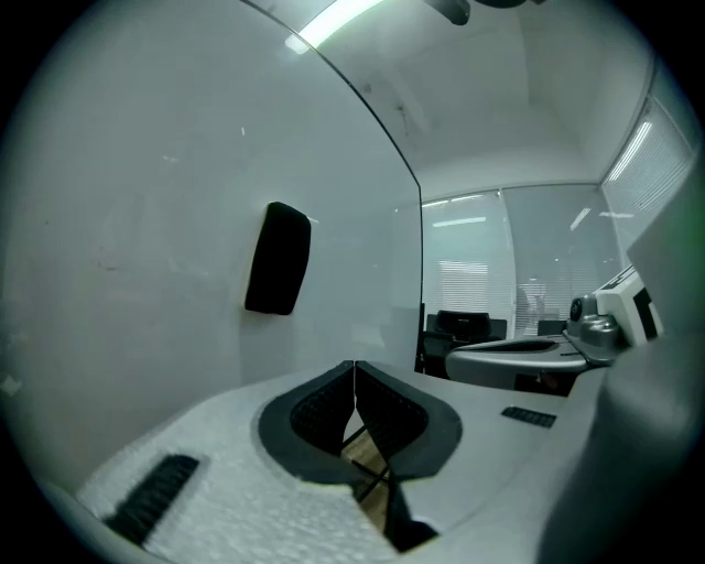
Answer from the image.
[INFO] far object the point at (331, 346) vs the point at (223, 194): the point at (331, 346)
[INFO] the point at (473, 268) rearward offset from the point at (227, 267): 48.9 inches
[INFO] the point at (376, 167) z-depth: 14.3 inches
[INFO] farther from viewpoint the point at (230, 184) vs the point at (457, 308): the point at (457, 308)
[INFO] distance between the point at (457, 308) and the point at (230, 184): 69.3 inches
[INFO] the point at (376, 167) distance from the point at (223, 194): 14.1 inches
